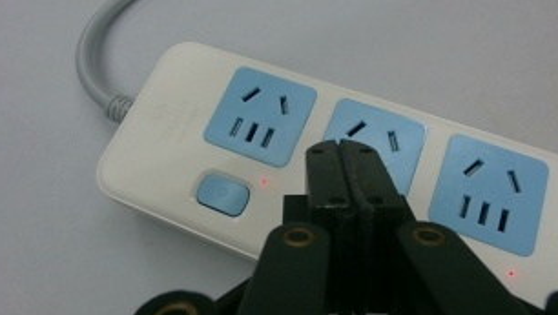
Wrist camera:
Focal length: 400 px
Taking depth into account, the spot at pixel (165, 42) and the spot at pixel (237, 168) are 9.7 centimetres apart.
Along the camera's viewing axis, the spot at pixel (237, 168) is 14.3 centimetres out.
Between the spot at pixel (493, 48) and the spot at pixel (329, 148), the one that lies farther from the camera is the spot at pixel (493, 48).
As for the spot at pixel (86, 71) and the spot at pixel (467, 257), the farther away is the spot at pixel (86, 71).
